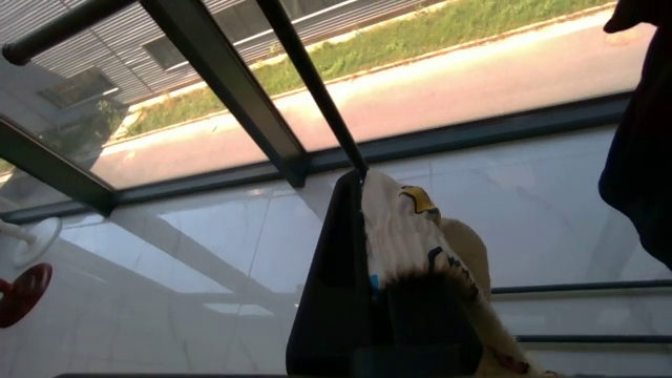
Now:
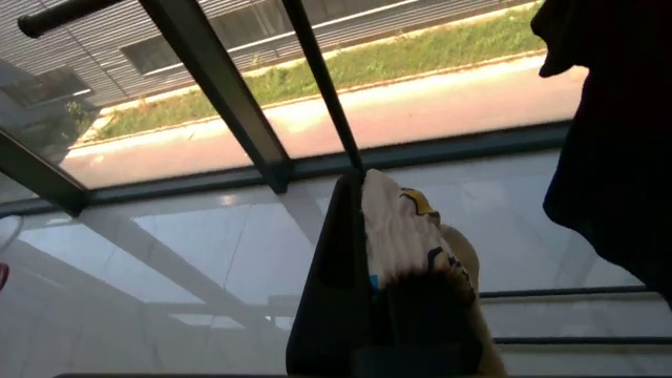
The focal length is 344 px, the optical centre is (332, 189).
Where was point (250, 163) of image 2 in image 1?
[266, 158]
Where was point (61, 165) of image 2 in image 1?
[94, 166]
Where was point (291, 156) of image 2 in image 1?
[307, 149]
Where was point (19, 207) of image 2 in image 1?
[57, 209]
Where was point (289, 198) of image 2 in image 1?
[307, 192]
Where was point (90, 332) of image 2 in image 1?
[129, 325]
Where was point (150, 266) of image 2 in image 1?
[179, 262]
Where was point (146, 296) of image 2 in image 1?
[177, 292]
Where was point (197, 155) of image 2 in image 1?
[217, 153]
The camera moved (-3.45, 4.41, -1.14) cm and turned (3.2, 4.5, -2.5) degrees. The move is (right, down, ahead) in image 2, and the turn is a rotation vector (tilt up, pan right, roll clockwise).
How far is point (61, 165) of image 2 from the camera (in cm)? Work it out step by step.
Match in image 1: (94, 166)
Lens distortion: small
Without the rotation = (94, 166) rotated by (-3.2, -4.5, 2.5) degrees = (53, 173)
Parallax in x = 53 - 61 = -8 px, too small to triangulate
Depth ≈ 170.0 cm
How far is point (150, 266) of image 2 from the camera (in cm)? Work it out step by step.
Match in image 1: (179, 262)
Lens distortion: small
Without the rotation = (179, 262) rotated by (-3.2, -4.5, 2.5) degrees = (139, 278)
Parallax in y = 278 - 266 = 12 px
Pixels from centre = 278 - 189 = 89 px
Depth = (focal length * move down - pixels from centre * move ahead) / parallax = (344 * 4.41 - 89 * (-1.14)) / 12 = (1517.04 - (-101.46)) / 12 = 1618.5 / 12 = 134.9 cm
